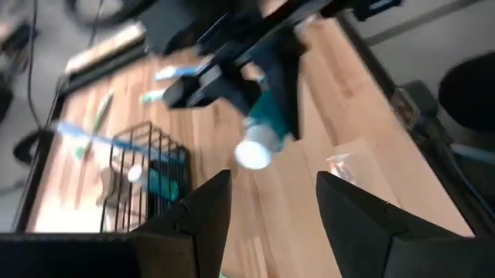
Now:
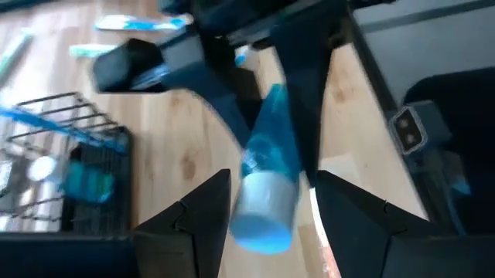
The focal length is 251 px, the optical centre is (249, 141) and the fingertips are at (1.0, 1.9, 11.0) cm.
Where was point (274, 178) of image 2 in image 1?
[264, 127]
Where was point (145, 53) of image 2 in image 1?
[190, 82]
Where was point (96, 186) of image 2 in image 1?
[167, 188]
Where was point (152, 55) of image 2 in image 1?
[195, 83]
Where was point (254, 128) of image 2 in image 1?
[252, 106]
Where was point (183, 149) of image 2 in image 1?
[227, 156]
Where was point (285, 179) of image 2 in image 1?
[271, 129]
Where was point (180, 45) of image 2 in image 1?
[209, 71]
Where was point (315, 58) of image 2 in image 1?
[275, 61]
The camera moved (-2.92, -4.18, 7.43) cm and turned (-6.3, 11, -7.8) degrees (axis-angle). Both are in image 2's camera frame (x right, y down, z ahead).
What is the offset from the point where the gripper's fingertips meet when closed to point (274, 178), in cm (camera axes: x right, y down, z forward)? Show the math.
Same point in image 1: (264, 127)
Lens distortion: small
With the camera's turn undone = (264, 127) rotated by (6.3, -11, 7.8) degrees = (219, 98)
Disparity in y = 98 - 178 = -80 px
Pixels from centre = 98 - 141 = -43 px
Depth = (focal length × move down - pixels from centre × move ahead) / disparity = (251 × (-4.18) - (-43) × 7.43) / (-80) = (-1049.18 - (-319.49)) / (-80) = -729.69 / (-80) = 9.1 cm
Right of the camera = (x - centre x) × depth / focal length = (274 - 249) × 9.1 / 251 = 0.9 cm
Down from the camera = (y - centre y) × depth / focal length = (178 - 141) × 9.1 / 251 = 1.3 cm
From the fingertips = (right, down, depth) - fingertips = (0.9, 1.3, 9.1) - (1.0, 1.9, 11.0) = (-0.1, -0.6, -1.9) cm
Between the fingers? maybe
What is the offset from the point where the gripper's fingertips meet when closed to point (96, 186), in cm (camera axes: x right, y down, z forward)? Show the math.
Same point in image 1: (167, 188)
Lens distortion: small
With the camera's turn undone = (167, 188) rotated by (6.3, -11, 7.8) degrees = (107, 147)
Disparity in y = 147 - 186 = -39 px
Pixels from centre = 147 - 141 = 6 px
Depth = (focal length × move down - pixels from centre × move ahead) / disparity = (251 × (-4.18) - 6 × 7.43) / (-39) = (-1049.18 - 44.58) / (-39) = -1093.76 / (-39) = 28.0 cm
Right of the camera ≈ -17.3 cm
Down from the camera ≈ 5.1 cm
From the fingertips = (right, down, depth) - fingertips = (-17.3, 5.1, 28.0) - (1.0, 1.9, 11.0) = (-18.3, 3.2, 17.0) cm
Between the fingers? no
